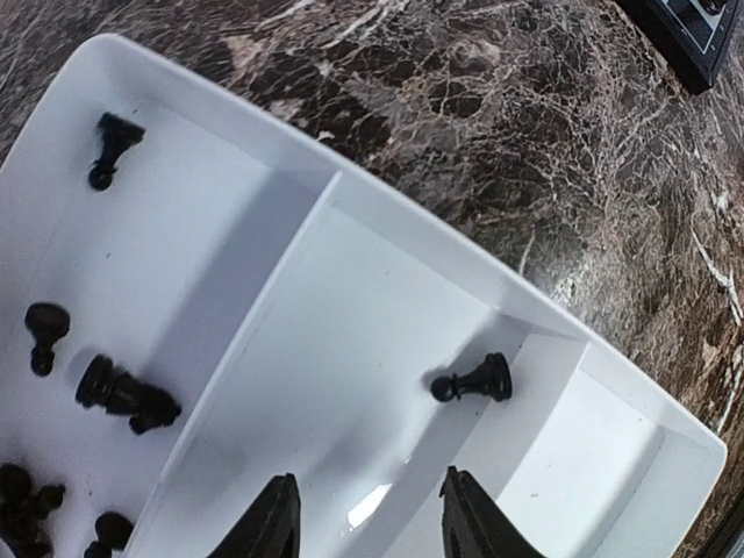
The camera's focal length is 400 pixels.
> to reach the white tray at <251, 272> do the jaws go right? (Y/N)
N
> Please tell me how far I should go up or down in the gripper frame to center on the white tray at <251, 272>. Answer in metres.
The up/down move of the end effector in its own frame that lines it up with the white tray at <251, 272> is 0.042 metres up.
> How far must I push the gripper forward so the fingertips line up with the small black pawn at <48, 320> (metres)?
Close to 0.021 metres.
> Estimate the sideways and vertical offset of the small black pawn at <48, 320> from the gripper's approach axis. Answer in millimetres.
The sideways and vertical offset from the gripper's axis to the small black pawn at <48, 320> is 101 millimetres left and 36 millimetres up.
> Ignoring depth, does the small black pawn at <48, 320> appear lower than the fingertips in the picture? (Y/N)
N.
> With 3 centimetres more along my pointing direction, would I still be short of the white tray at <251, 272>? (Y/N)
Y
